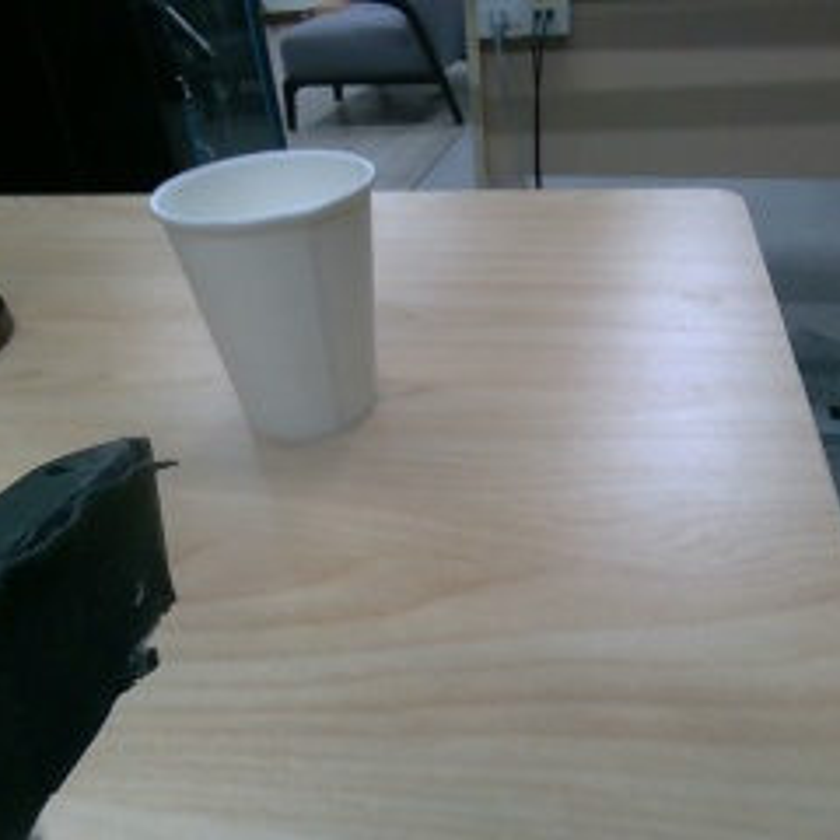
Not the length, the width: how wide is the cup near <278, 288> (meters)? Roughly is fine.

around 0.06 m

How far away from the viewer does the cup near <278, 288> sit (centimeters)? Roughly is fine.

around 25 cm

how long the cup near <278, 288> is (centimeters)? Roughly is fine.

around 11 cm

